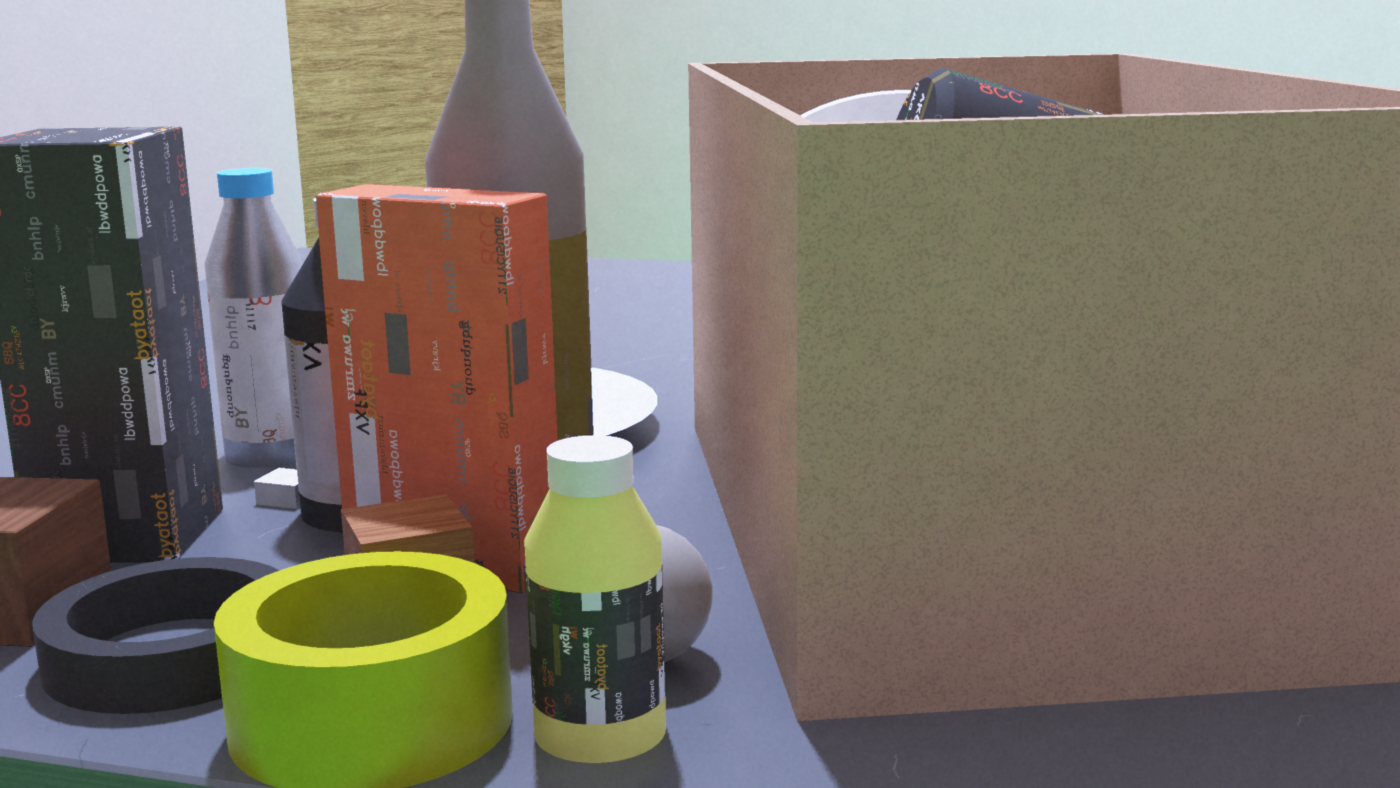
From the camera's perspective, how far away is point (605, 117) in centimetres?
486.6

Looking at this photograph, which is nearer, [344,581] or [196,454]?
[344,581]

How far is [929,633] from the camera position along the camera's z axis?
560 millimetres

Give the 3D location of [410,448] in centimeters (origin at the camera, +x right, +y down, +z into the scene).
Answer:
(-13.2, 2.5, 69.0)

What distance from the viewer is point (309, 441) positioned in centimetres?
75.8

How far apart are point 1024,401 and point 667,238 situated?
14.095 feet

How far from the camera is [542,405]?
2.242 ft

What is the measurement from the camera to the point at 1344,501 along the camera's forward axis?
0.563 metres

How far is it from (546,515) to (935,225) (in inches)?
6.61

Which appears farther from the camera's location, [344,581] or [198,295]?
[198,295]

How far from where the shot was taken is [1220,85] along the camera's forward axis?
75.6 cm

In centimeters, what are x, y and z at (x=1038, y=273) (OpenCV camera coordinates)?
(11.8, -4.2, 52.7)

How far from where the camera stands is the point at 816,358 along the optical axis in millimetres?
527

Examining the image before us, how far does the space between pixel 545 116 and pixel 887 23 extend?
3555 millimetres

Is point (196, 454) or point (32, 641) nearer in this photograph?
point (32, 641)

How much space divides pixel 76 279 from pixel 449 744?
1.019 feet

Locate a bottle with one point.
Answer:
(251,320)

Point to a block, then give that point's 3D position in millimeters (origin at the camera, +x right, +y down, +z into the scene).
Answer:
(278,489), at (-223, 51, 800)

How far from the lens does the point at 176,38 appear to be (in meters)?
1.361
